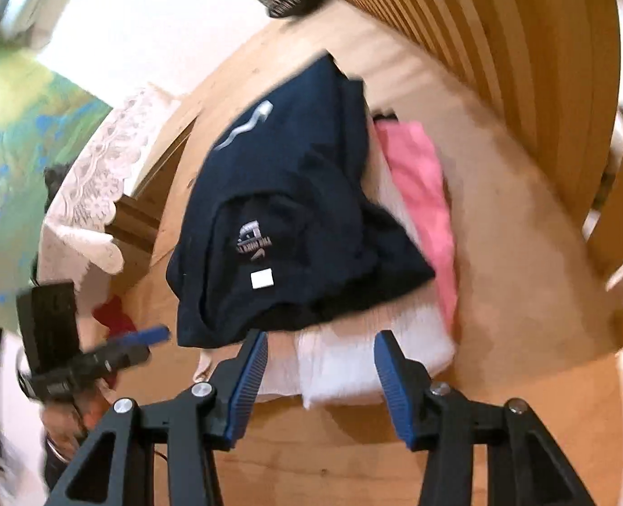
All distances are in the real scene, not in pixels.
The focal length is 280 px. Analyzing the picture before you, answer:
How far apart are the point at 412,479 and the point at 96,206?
70.4cm

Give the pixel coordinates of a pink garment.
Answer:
[423,206]

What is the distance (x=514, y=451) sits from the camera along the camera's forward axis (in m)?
0.041

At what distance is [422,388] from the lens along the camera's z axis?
7.3 cm

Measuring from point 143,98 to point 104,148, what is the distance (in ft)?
0.984

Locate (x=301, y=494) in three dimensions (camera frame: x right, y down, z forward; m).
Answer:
(-0.009, 0.160, 0.132)

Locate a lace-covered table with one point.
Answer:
[92, 187]

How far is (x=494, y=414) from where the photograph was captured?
0.193 feet

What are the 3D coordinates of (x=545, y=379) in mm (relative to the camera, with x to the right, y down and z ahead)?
(109, 59, 85)

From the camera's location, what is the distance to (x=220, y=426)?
6.0cm

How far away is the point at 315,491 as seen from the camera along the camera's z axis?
12.8 cm

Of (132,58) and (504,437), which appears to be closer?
(504,437)

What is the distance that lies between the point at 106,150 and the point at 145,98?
12.07 inches

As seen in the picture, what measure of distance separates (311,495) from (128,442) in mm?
144

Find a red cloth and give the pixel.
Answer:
[113,315]

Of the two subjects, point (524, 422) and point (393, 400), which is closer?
point (524, 422)

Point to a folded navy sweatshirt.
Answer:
(291,215)

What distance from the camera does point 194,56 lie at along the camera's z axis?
1.184 metres

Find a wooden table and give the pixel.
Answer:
(521,242)

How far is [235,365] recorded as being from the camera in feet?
0.279

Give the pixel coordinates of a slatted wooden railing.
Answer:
(521,53)

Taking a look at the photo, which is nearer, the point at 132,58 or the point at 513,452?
the point at 513,452

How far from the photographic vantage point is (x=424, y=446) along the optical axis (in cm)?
5.7
